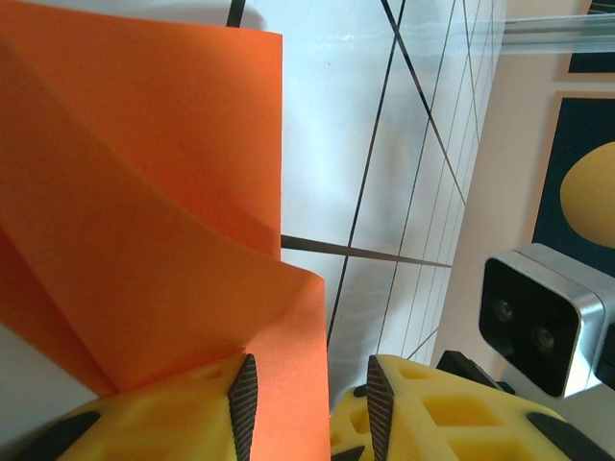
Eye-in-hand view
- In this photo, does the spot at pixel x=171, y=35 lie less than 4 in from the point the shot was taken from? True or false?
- True
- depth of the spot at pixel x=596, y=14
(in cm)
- 59.6 cm
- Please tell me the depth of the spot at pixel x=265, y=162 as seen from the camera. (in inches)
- 3.7 in
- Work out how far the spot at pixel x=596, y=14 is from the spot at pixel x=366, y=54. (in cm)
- 68.7 cm
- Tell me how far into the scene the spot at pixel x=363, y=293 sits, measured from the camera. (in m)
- 0.203 m
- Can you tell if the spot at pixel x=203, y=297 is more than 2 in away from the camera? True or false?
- True
